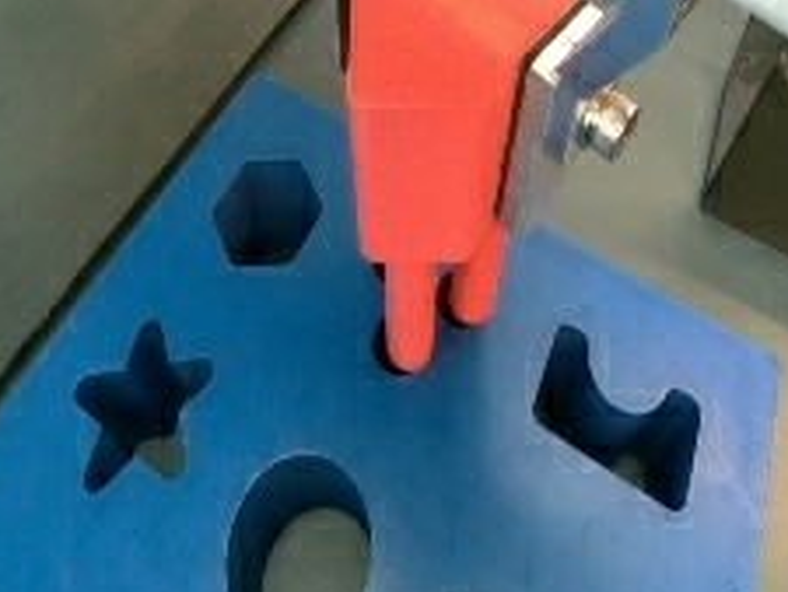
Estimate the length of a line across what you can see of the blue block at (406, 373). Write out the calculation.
Real size ≈ 26.1 cm
Opposite edges: (29, 373), (775, 373)
Size in pixels = 775 - 29 = 746 px
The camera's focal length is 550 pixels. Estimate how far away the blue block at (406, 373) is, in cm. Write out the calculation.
Distance from the camera = focal length · real size / size in pixels = 550 · 26.1 / 746 = 19.2 cm
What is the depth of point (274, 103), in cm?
24.7
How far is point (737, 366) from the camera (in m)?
0.19
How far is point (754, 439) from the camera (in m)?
0.18
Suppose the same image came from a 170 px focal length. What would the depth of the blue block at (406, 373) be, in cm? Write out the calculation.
Distance from the camera = focal length · real size / size in pixels = 170 · 26.1 / 746 = 5.9 cm
